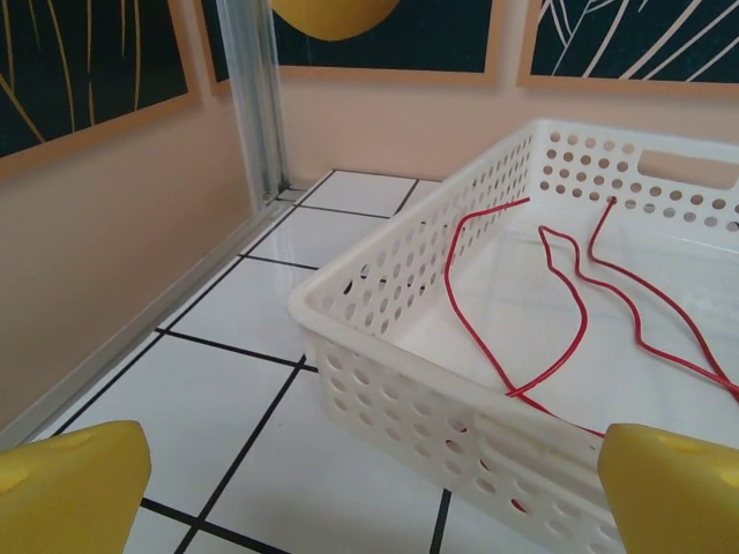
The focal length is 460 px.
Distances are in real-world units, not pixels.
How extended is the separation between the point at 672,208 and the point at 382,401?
1.074 ft

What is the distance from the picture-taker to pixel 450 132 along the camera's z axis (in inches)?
18.44

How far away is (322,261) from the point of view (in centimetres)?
36.9

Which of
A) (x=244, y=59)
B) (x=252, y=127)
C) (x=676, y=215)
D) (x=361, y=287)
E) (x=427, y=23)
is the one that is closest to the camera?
(x=361, y=287)

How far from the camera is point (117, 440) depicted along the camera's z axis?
84 millimetres

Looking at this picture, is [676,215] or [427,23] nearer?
[676,215]

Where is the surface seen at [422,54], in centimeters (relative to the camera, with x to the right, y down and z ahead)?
(5.3, -21.7, 43.7)

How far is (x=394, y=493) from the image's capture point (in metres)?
0.20

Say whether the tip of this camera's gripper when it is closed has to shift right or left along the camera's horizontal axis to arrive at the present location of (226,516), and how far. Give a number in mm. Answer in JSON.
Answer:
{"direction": "left", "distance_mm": 63}

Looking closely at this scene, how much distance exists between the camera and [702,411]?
234mm

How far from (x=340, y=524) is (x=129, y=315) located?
0.27 metres

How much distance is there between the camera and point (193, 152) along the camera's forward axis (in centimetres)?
42.8

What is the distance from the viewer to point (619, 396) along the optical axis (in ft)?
0.80

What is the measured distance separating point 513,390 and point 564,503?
9.0cm

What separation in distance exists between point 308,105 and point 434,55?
0.480 ft

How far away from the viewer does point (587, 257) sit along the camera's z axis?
35.9 centimetres

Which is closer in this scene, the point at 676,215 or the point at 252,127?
the point at 676,215

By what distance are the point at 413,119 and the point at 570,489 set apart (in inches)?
15.83

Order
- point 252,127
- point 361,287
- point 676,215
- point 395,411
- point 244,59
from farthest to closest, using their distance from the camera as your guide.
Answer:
point 252,127 → point 244,59 → point 676,215 → point 361,287 → point 395,411

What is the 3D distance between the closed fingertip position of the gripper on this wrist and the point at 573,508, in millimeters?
102

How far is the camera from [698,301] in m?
0.31

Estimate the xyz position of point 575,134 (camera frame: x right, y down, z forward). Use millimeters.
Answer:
(180, -126, 393)

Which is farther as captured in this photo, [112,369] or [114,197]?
[114,197]

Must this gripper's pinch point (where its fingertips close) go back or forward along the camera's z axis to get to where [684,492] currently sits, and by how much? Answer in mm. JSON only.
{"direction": "back", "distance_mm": 23}

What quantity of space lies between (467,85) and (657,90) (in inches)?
6.47

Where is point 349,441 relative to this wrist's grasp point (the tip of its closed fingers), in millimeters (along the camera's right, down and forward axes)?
(-10, 47, 134)

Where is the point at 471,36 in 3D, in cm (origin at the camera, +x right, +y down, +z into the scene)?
(9.6, -22.3, 41.5)
